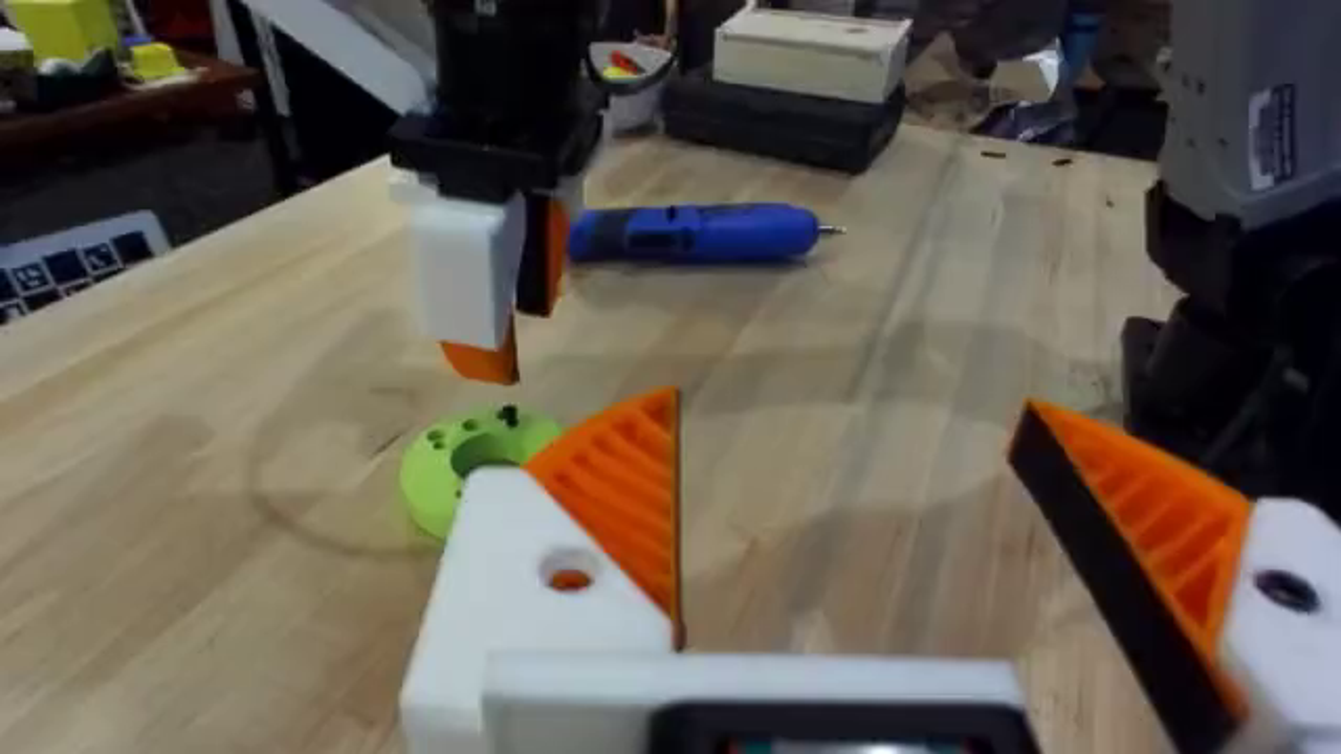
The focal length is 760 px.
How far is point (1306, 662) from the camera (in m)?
0.131
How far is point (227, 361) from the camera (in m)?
0.492
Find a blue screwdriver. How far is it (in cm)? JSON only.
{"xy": [686, 233], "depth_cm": 59.0}
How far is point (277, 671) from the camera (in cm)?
31.6
